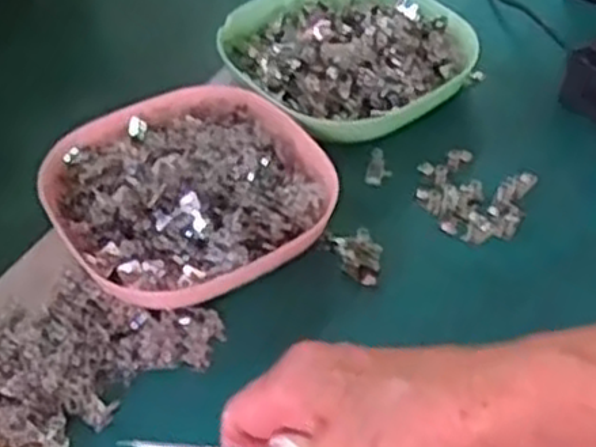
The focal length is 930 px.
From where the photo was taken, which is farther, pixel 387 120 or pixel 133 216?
pixel 387 120

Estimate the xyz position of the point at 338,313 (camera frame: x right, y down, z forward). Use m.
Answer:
(0.020, 0.043, 0.453)

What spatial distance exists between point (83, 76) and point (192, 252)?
1.114 feet

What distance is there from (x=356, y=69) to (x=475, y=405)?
0.284m

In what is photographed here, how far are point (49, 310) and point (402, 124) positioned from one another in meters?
0.216

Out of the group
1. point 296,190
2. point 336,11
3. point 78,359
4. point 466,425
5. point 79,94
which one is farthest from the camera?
point 79,94

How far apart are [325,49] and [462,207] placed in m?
0.132

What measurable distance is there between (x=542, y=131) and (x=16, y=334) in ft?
1.012

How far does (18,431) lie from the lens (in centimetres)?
40.0

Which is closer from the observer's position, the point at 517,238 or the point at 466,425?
the point at 466,425

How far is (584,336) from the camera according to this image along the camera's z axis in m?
0.300

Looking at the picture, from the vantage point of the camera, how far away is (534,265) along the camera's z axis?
47.4cm

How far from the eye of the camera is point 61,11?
2.361ft

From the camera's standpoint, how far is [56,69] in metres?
0.725

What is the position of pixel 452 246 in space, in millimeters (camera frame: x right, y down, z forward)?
(81, 12, 482)

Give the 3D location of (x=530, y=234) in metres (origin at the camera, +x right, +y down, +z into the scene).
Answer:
(0.123, 0.006, 0.487)

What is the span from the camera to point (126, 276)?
0.445 meters

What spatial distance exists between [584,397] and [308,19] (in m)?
0.350

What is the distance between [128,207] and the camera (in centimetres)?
46.7

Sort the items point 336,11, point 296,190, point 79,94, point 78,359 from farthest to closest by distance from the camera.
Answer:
point 79,94, point 336,11, point 296,190, point 78,359

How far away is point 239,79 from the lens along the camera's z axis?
0.541m

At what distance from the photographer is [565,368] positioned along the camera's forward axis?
297 mm

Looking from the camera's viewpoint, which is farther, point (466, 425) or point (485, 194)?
point (485, 194)
